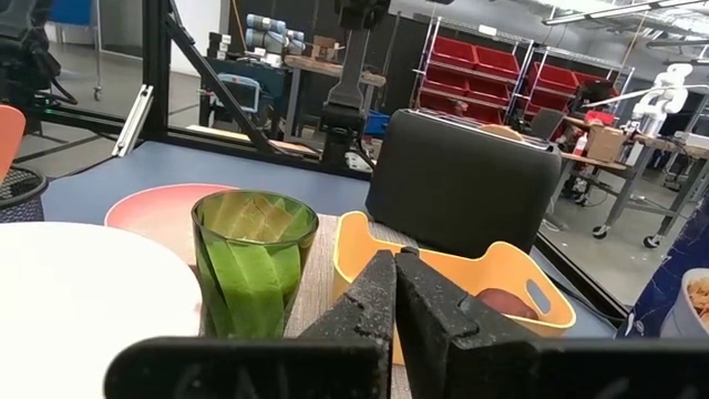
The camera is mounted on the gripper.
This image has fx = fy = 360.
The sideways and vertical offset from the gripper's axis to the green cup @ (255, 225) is 94 millimeters to the left and 68 millimeters down.
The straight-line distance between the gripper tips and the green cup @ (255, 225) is 211 millimeters.
